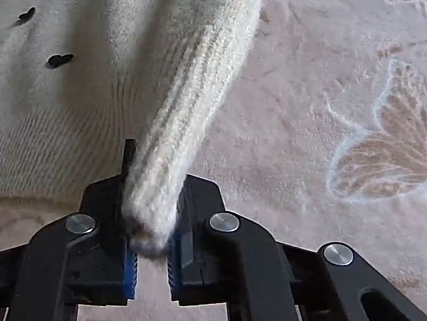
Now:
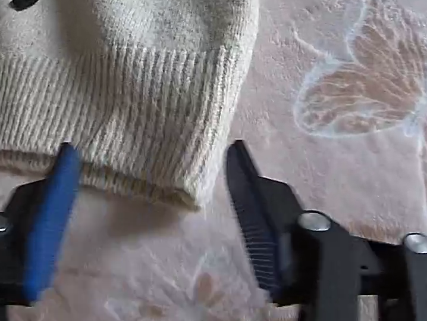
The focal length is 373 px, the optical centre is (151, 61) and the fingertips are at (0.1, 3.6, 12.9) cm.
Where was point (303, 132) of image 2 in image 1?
[335, 199]
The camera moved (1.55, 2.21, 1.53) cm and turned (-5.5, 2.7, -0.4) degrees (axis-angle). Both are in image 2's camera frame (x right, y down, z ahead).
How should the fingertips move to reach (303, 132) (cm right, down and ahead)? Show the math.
Same point in image 1: (335, 199)
Lens distortion: too large to triangulate
Depth ≈ 16.1 cm
Right of the camera ≈ 7.1 cm
Down from the camera ≈ 3.3 cm
From the fingertips = (right, down, depth) - fingertips = (7.1, 3.3, 16.1) - (0.1, 3.6, 12.9) = (7.0, -0.3, 3.2) cm
Between the fingers? no
